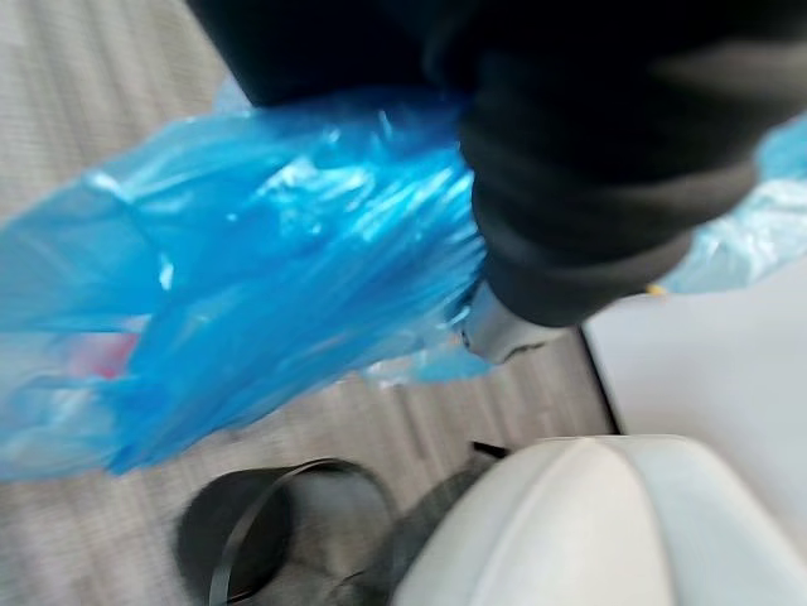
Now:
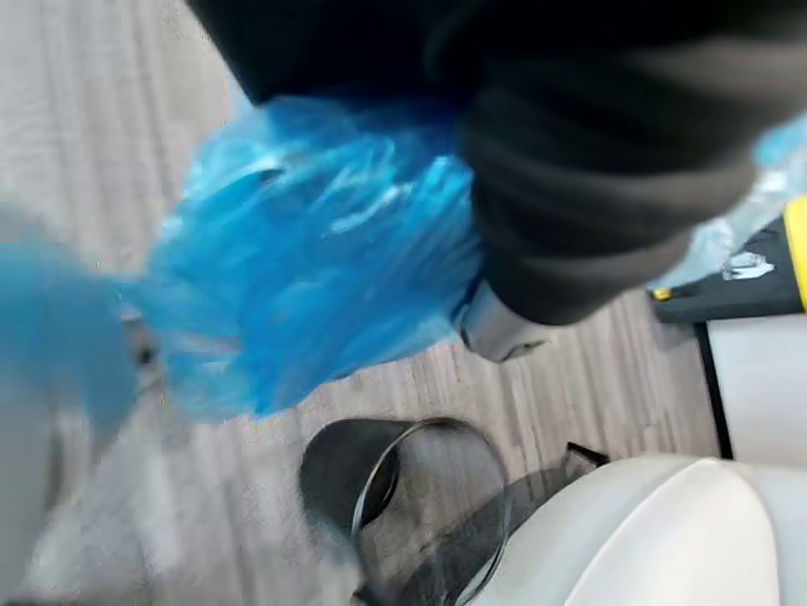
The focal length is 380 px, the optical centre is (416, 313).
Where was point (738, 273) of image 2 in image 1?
hidden
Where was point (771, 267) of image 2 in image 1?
hidden
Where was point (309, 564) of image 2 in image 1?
out of view
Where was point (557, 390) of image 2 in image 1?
[456, 395]
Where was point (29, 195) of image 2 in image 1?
out of view
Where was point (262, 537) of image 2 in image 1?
out of view
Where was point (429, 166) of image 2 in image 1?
moved
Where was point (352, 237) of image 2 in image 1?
moved
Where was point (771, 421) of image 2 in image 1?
[640, 386]
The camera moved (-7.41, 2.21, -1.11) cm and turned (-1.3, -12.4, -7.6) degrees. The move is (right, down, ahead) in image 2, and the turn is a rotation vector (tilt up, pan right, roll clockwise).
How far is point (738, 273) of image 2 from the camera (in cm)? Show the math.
Same point in image 1: hidden, so can't triangulate
Depth ~ 108.0 cm
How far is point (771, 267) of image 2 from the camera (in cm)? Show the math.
Same point in image 1: hidden, so can't triangulate
Depth ~ 101.7 cm
